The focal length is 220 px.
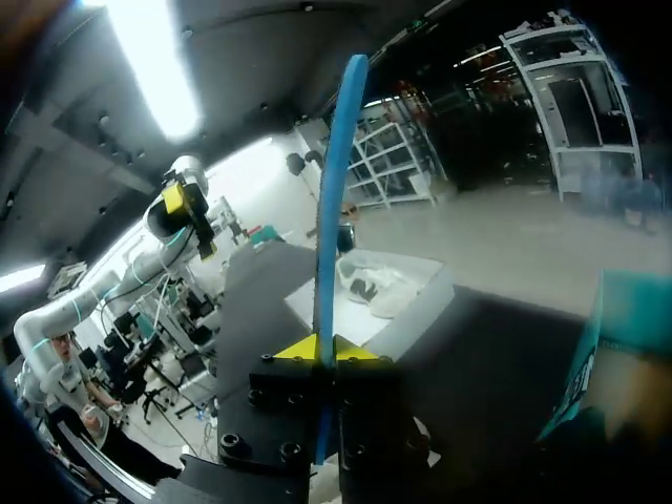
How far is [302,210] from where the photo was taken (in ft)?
16.020

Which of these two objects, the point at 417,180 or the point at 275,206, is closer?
the point at 417,180

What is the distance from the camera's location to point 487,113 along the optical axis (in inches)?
109.17

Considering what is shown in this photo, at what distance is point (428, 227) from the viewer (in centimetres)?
266.9

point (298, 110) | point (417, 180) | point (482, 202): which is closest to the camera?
point (482, 202)

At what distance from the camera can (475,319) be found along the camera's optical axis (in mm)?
356

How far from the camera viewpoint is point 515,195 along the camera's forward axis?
6.659 ft

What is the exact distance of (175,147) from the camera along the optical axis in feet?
10.788

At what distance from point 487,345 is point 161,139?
4.557 meters

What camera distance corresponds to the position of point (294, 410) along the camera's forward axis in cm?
6.2

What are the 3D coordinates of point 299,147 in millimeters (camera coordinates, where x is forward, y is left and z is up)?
(4722, 679, 2496)

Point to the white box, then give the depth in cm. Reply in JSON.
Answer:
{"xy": [383, 285], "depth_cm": 51.5}

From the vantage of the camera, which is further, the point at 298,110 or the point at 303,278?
the point at 298,110

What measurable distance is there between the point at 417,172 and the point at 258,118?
3671 millimetres

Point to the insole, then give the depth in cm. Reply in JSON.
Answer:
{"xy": [336, 179], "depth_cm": 7.7}

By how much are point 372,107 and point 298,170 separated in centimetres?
225.1

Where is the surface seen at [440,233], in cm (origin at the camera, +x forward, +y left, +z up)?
(236.9, -131.1, 24.7)

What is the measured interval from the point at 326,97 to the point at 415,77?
1985 mm

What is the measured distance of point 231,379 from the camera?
57.2 centimetres
